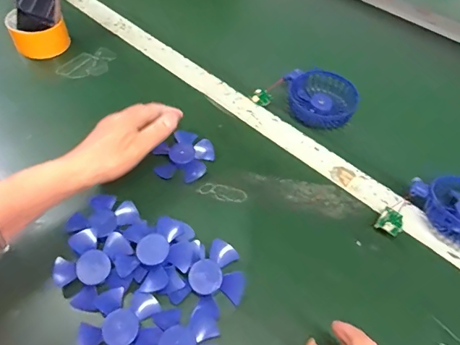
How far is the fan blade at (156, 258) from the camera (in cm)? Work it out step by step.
Edge pixels: (113, 258), (201, 258)
True size ≈ 8.7 cm
Size in pixels = 201 - 113 = 88 px
Focal length ≈ 410 px
Depth = focal length * true size / size in pixels = 410 * 8.7 / 88 = 40.5 cm
